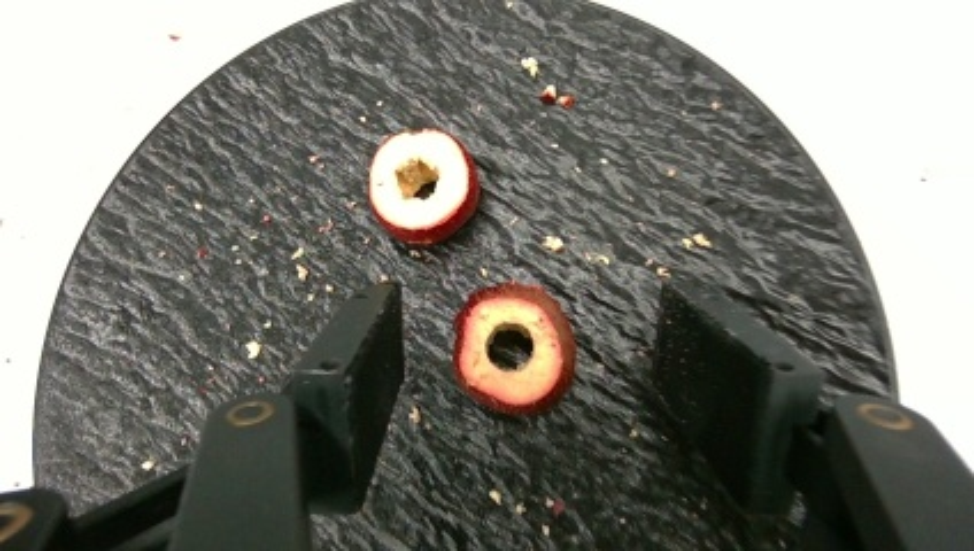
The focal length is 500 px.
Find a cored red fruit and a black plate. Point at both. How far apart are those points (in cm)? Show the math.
Cored red fruit: pixel (513, 313), depth ≈ 11.4 cm
Black plate: pixel (674, 164), depth ≈ 12.9 cm
Offset in the image plane ≈ 5.7 cm
Depth offset = 12.9 − 11.4 = 1.5 cm
Distance = √(offset in the image plane² + depth offset²) = √(5.7² + 1.5²) = 5.9 cm
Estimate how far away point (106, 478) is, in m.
0.13
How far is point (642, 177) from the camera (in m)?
0.13
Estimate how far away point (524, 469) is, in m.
0.12
